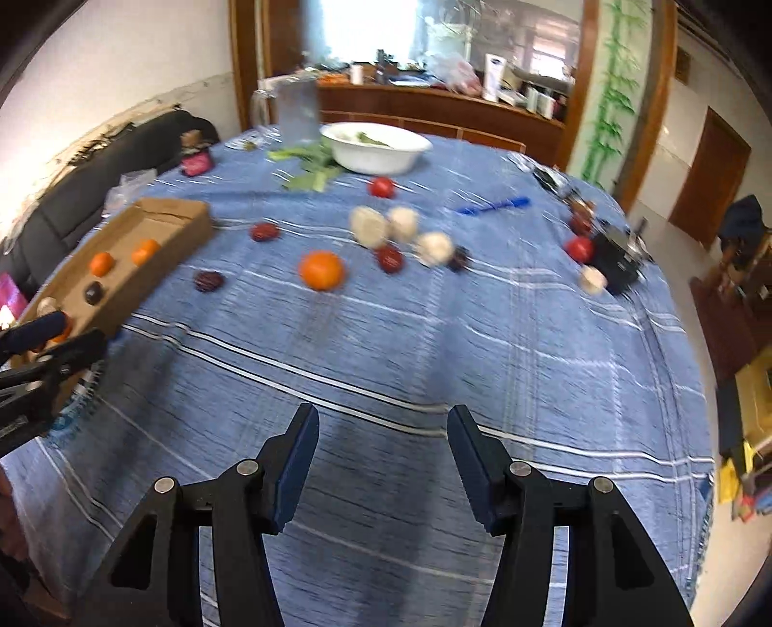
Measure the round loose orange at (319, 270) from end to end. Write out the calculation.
Actual size ≈ 3.7 cm
Endpoints: (298, 270), (345, 270)
Size in the image = 345 - 298 = 47 px
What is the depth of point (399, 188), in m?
0.345
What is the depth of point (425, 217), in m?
0.294
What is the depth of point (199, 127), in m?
0.949
